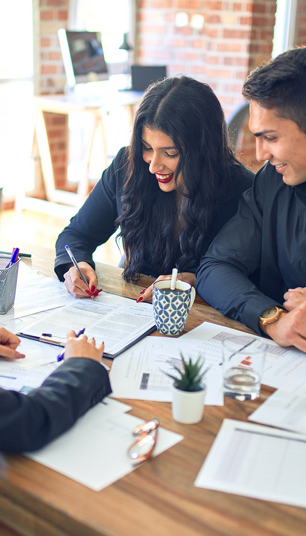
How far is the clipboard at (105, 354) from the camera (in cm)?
113.0
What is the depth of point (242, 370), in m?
0.974
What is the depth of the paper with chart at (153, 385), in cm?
102.1
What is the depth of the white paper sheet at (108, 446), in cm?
79.6
